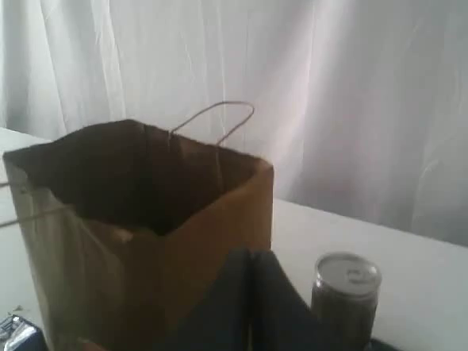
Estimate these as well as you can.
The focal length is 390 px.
tip-to-tin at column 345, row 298 offset = right 10cm / down 20cm / forward 24cm
